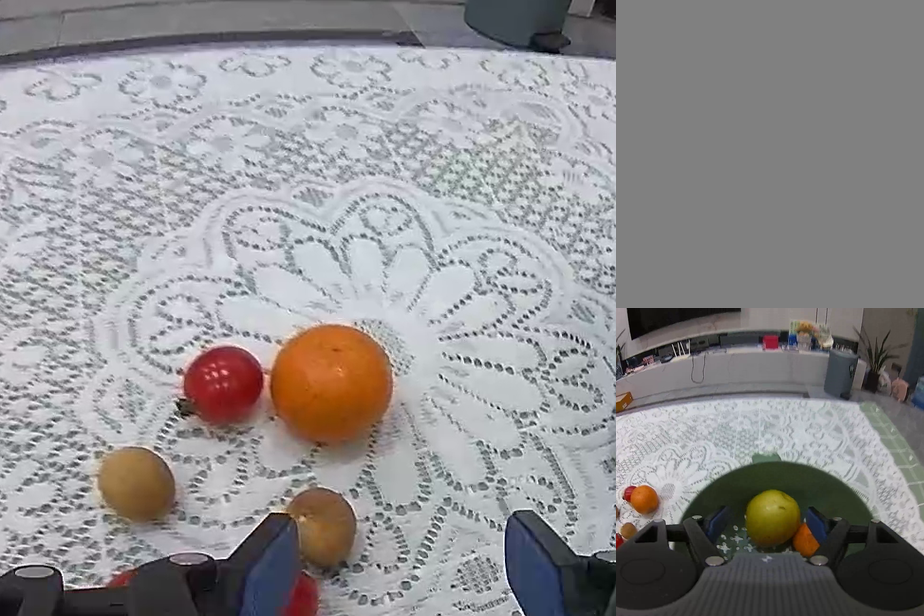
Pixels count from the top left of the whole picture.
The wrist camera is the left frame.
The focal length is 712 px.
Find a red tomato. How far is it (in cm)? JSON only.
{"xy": [222, 381], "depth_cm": 26.7}
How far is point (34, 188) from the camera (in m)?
0.355
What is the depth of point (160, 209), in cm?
36.1
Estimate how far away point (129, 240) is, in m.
0.341
